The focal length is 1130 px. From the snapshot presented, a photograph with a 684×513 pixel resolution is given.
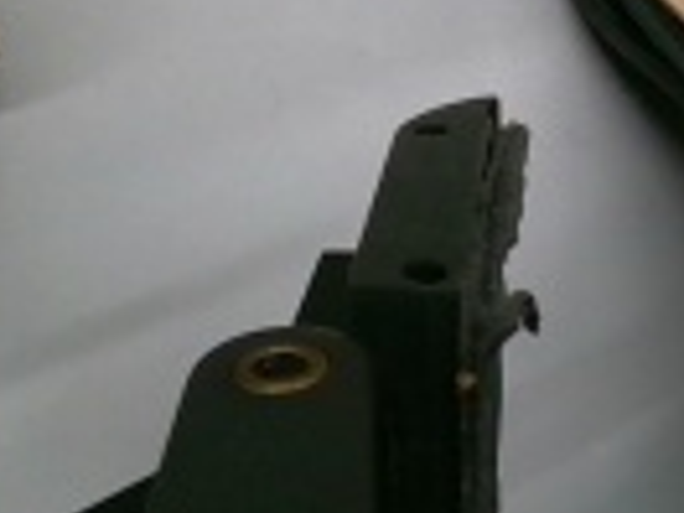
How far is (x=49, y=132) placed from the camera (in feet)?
0.524

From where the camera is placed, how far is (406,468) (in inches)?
3.17

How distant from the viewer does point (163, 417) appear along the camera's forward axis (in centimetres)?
14.3

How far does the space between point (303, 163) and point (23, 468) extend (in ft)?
0.174

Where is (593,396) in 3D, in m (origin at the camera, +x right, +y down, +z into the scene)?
(0.034, 0.019, 0.149)

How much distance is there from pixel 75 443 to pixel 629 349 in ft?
0.233

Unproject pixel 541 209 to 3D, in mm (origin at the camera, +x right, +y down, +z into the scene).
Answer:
(29, -7, 162)

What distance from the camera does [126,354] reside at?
5.75 inches

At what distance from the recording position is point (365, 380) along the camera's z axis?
7.2 centimetres

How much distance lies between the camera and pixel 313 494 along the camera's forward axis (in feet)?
0.208

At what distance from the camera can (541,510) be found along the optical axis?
14.1 cm

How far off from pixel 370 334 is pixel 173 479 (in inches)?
0.70

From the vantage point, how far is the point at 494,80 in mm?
172

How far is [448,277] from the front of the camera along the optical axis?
0.077 meters

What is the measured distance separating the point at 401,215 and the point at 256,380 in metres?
0.019

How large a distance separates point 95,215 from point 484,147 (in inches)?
2.89

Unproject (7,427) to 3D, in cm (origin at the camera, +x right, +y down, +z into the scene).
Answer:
(-3.7, 1.9, 14.1)

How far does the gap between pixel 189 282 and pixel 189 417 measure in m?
0.081
